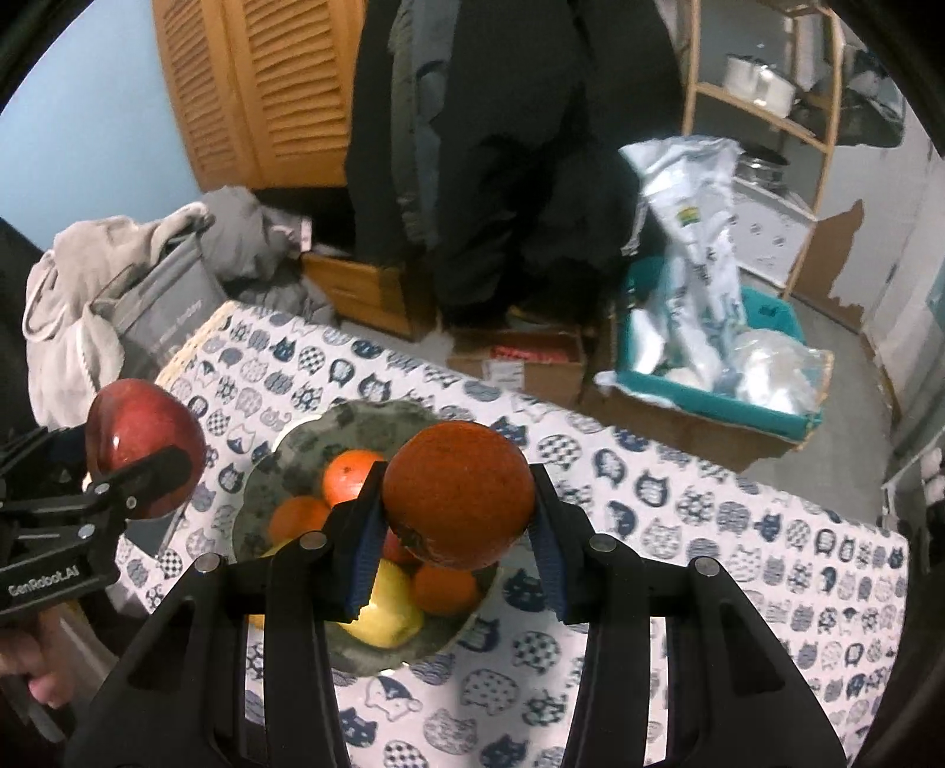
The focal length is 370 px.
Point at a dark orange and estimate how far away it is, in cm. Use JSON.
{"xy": [458, 491], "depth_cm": 8.9}
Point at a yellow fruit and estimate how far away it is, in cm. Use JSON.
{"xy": [388, 620], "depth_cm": 21.0}
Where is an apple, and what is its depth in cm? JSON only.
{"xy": [159, 422], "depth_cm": 12.0}
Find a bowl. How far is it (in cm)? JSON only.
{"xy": [293, 470], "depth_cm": 35.2}
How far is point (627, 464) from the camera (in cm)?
30.8
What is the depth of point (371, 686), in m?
0.214
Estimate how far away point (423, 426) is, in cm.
36.6
